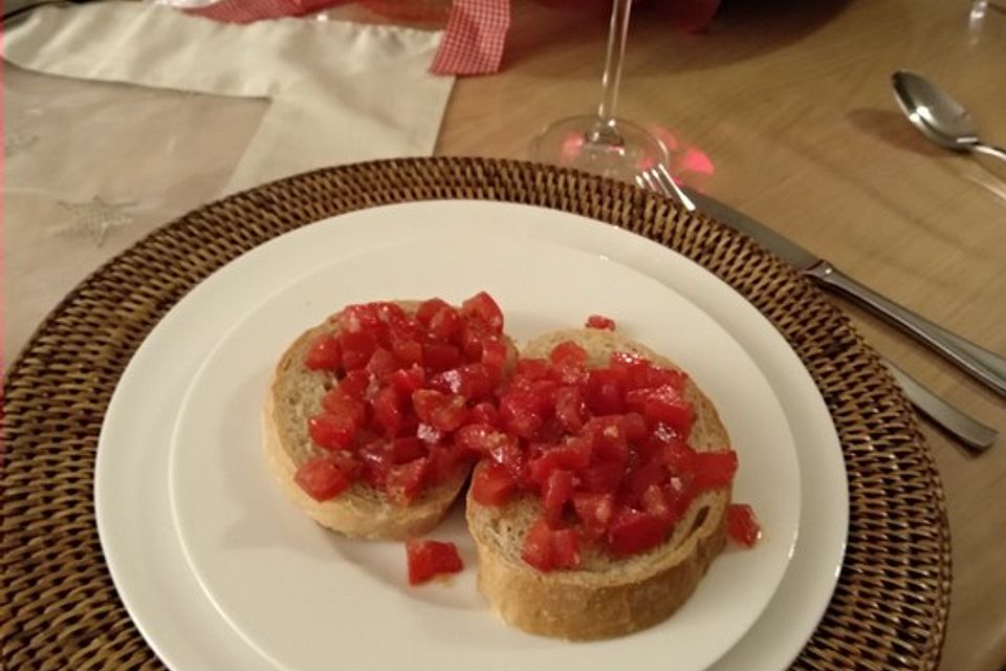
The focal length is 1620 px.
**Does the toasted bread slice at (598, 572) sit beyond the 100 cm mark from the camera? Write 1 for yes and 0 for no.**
0

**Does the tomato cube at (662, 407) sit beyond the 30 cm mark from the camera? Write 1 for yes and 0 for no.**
1

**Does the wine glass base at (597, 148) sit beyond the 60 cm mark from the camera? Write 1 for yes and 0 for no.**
1

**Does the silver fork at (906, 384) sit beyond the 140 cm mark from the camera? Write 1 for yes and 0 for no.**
0

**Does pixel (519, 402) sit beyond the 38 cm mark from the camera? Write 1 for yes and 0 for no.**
1

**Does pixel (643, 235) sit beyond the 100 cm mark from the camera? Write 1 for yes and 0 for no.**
0

